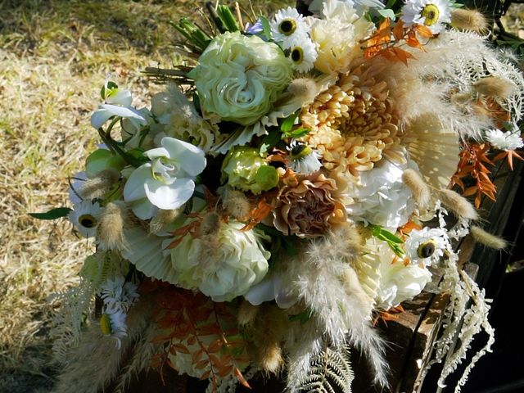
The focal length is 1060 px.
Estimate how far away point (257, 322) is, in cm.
102.0
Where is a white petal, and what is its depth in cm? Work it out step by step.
Pixel: (169, 192)
Edge pixels: (146, 194), (194, 190)
Size in the image = √((194 − 146)² + (194 − 190)²) = 48 px
Real size ≈ 4.3 cm
Depth = focal length × real size / size in the image = 1060 × 4.3 / 48 = 95.0 cm
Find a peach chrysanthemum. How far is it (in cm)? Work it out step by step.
Pixel: (353, 124)
Edge pixels: (351, 173), (357, 68)
Size in the image = √((357 − 351)² + (173 − 68)²) = 105 px
Real size ≈ 9.7 cm
Depth = focal length × real size / size in the image = 1060 × 9.7 / 105 = 97.9 cm
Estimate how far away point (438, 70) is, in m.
0.994
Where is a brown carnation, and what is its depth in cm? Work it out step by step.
Pixel: (307, 205)
Edge pixels: (275, 206), (343, 205)
Size in the image = √((343 − 275)² + (206 − 205)²) = 68 px
Real size ≈ 6.1 cm
Depth = focal length × real size / size in the image = 1060 × 6.1 / 68 = 95.1 cm
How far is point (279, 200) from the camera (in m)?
0.950
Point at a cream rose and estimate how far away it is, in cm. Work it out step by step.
Pixel: (240, 78)
Edge pixels: (199, 95), (286, 58)
Size in the image = √((286 − 199)² + (95 − 58)²) = 95 px
Real size ≈ 8.7 cm
Depth = focal length × real size / size in the image = 1060 × 8.7 / 95 = 97.1 cm
